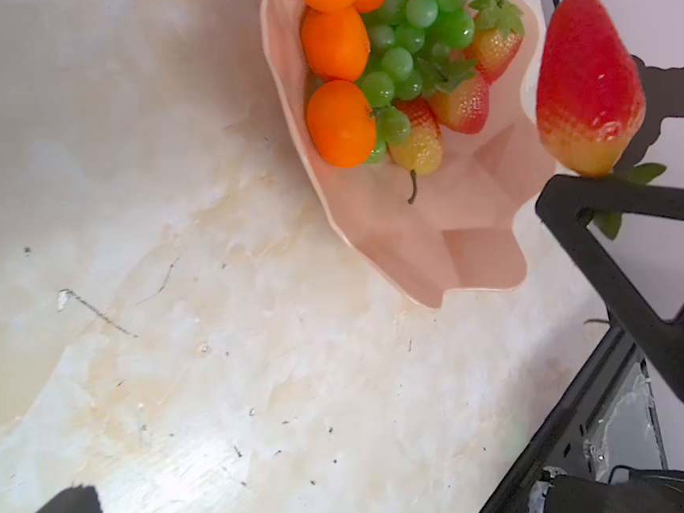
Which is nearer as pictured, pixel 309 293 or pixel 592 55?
pixel 592 55

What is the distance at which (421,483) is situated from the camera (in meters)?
0.351

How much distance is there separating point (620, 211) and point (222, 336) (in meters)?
0.174

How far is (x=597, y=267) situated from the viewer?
0.185 meters

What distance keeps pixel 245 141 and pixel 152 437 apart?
13.4 cm

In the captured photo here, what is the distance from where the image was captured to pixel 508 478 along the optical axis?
0.428 m

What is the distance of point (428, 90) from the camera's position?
320 millimetres

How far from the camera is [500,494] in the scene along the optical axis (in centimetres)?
41.5

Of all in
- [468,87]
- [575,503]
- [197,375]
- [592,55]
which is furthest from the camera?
[575,503]

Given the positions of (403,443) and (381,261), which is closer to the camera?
(381,261)

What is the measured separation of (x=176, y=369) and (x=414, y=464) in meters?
0.180

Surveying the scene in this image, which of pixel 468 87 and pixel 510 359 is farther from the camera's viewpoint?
pixel 510 359

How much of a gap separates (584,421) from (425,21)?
0.397m

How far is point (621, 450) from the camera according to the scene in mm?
587

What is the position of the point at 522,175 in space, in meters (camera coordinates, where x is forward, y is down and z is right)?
(0.362, -0.053, 0.124)

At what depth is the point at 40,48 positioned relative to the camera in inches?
7.94

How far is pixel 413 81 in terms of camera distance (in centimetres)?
30.9

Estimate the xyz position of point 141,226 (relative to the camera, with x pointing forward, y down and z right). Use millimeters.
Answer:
(227, -13, -85)

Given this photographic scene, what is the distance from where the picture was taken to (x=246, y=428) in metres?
0.259

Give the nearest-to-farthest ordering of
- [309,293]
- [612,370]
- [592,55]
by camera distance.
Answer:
[592,55] < [309,293] < [612,370]

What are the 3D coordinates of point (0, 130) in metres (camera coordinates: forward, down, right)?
(0.191, -0.043, -0.123)

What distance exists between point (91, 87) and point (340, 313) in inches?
6.58

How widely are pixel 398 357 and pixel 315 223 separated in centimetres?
10.3
